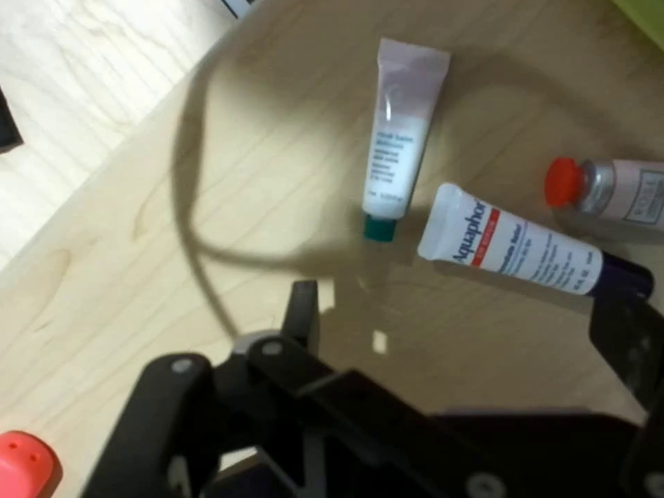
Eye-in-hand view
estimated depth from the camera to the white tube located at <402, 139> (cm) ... 17.9
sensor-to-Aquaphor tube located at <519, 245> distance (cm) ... 17.7
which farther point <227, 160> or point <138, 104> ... point <138, 104>
